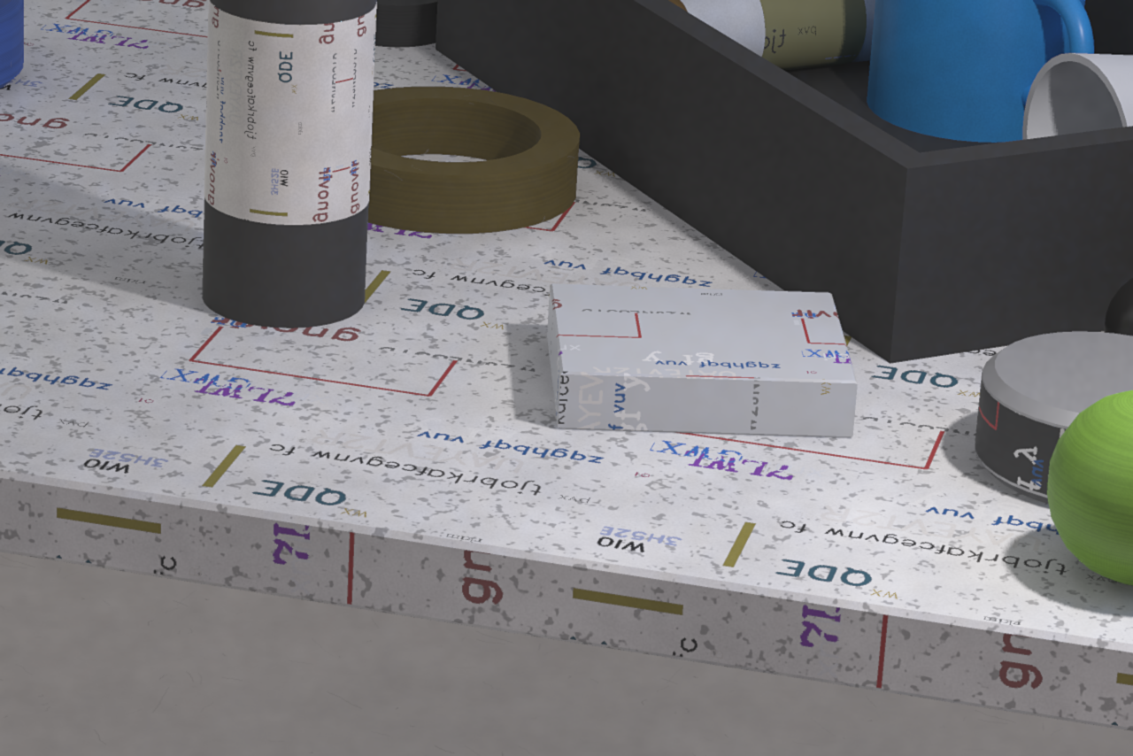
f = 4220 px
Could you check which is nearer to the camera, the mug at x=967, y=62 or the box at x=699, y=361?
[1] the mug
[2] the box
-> 2
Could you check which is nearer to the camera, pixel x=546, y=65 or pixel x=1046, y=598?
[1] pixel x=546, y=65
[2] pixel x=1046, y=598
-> 2
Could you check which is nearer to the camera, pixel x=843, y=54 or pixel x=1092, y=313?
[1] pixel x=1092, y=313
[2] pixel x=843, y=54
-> 1
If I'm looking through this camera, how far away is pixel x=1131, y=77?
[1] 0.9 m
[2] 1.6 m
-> 2
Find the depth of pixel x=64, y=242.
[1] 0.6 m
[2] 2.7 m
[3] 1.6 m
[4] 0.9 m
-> 3
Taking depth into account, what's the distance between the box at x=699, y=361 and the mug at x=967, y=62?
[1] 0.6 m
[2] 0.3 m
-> 2
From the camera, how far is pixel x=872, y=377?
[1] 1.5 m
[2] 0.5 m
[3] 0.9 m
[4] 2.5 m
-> 1
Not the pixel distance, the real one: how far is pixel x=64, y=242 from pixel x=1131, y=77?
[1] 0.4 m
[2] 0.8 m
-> 1
